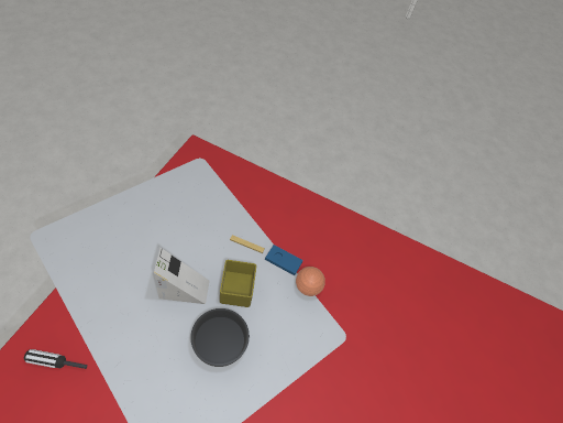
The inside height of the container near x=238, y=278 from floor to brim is 1.8 in.
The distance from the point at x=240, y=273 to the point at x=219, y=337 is 5.3 in.
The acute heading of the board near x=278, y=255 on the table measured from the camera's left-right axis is 28°.
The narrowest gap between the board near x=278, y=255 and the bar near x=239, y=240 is 0.4 in.
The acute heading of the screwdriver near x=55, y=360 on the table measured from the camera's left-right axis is 9°.
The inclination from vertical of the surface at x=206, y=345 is 90°.
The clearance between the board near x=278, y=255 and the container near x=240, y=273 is 1.7 in.
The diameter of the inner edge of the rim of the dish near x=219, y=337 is 3.7 in.
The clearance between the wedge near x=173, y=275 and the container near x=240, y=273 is 1.0 in.
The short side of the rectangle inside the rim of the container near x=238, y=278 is 2.2 in.
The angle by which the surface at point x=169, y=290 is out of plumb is 0°.
